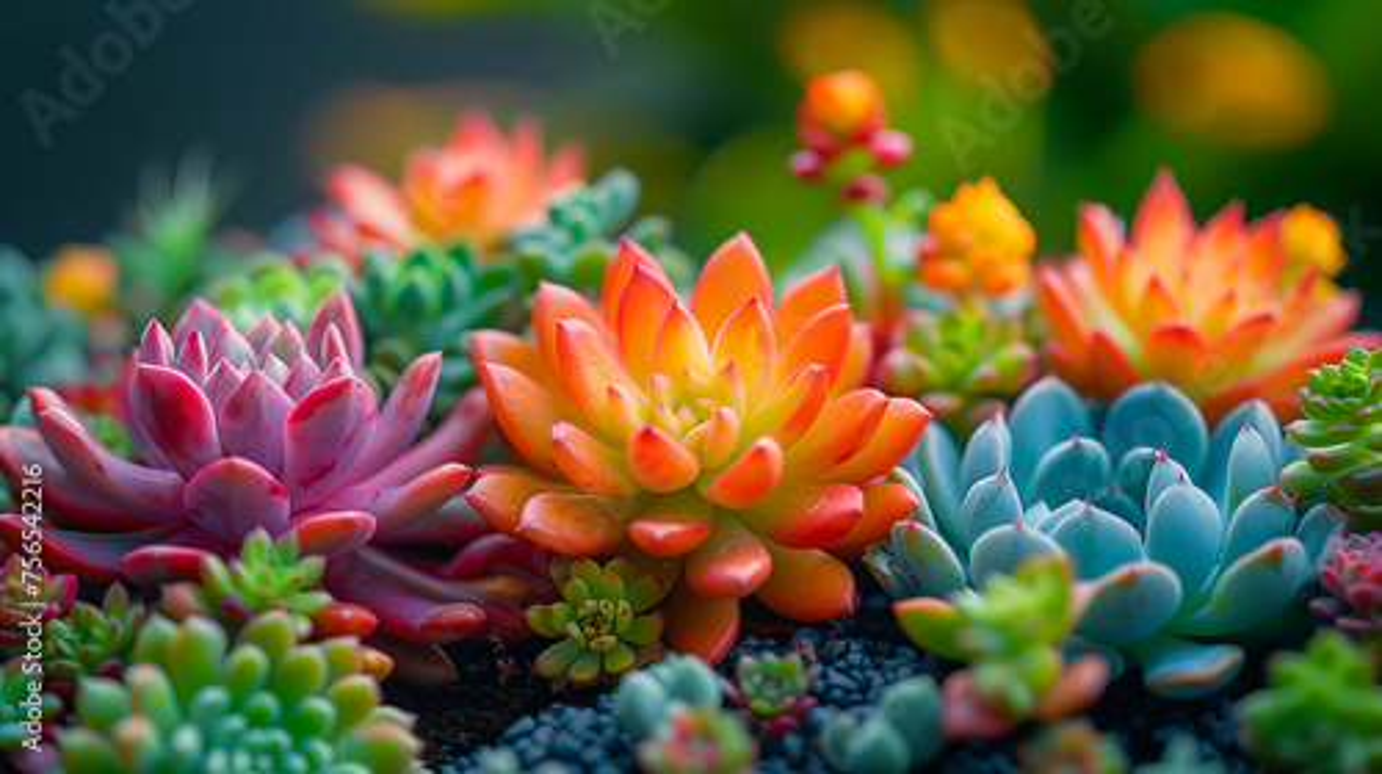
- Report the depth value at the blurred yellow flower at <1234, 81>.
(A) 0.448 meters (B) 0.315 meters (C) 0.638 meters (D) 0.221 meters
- C
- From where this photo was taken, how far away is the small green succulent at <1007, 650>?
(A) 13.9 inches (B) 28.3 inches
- A
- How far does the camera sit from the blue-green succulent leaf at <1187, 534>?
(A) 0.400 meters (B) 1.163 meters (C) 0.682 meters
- A
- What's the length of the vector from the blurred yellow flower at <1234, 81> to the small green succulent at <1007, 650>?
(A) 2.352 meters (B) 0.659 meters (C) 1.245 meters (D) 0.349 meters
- D
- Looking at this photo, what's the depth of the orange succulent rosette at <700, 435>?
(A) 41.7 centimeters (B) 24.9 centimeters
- A
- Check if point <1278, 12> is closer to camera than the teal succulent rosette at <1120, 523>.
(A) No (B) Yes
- A
